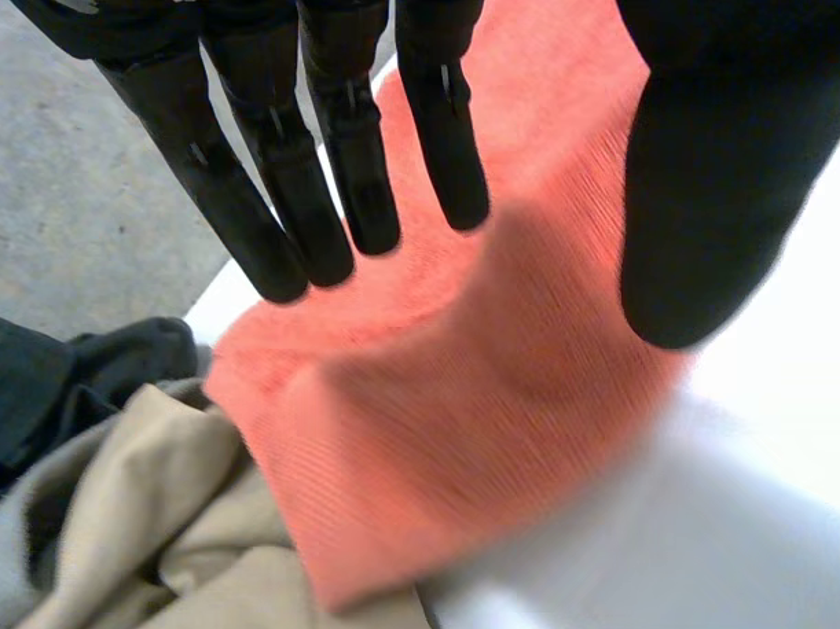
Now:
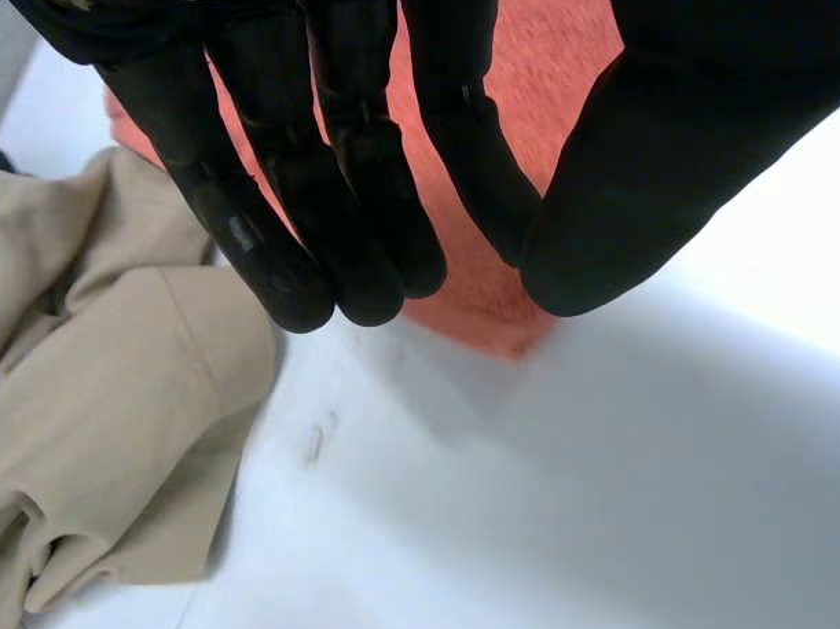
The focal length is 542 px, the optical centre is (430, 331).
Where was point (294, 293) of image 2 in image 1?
moved
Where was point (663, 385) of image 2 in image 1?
out of view
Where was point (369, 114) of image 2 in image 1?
moved
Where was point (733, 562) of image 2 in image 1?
out of view
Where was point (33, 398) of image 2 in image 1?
out of view
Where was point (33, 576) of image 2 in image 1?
out of view
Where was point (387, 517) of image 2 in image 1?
out of view
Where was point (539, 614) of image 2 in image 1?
out of view
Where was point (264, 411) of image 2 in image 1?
out of view
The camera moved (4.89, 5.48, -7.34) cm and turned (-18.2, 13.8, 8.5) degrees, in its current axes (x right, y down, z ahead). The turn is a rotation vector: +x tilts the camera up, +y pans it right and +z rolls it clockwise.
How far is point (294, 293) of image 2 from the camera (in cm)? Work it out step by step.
In image 1: it moved, so can't triangulate
Depth ≈ 11.4 cm
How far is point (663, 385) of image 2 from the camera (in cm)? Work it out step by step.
In image 1: out of view, so can't triangulate
Depth ≈ 15.8 cm
